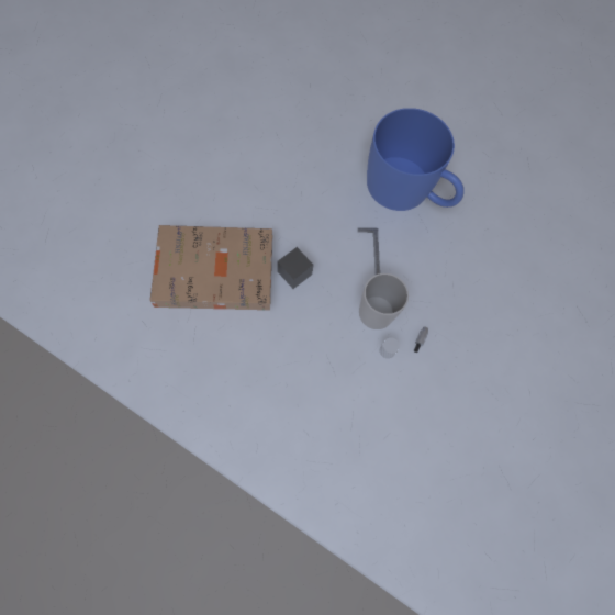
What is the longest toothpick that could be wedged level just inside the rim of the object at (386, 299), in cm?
5
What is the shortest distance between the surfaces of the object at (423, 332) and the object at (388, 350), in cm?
2
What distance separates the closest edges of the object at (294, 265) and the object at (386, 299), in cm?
7
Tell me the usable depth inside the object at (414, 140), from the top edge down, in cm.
9
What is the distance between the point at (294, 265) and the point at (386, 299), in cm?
12
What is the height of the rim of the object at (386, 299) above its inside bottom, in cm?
6
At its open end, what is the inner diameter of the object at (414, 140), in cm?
9
